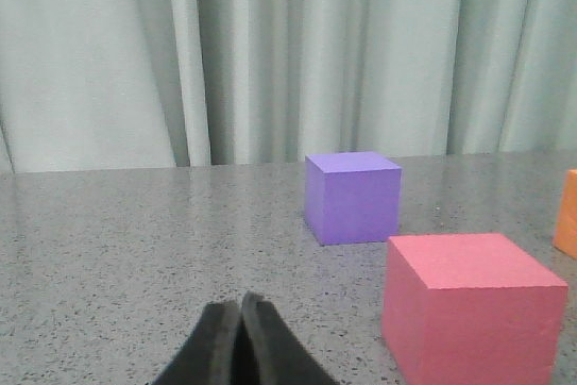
Q1. Does the purple cube located at <351, 186> span more than 0.062 metres in width?
A) No
B) Yes
A1. B)

Q2. With the dusty pink-red foam cube located at <474, 308> as the destination, does the purple cube located at <351, 186> travel closer to the camera or farther from the camera?
A) farther
B) closer
A2. B)

Q3. Does the dusty pink-red foam cube located at <474, 308> need to move down or up in the image so that it reaches the purple cube located at <351, 186>?
A) up
B) down
A3. A)

Q4. Can you tell me if the dusty pink-red foam cube located at <474, 308> is right or left of the purple cube located at <351, 186> in this shot?
A) right
B) left
A4. A)

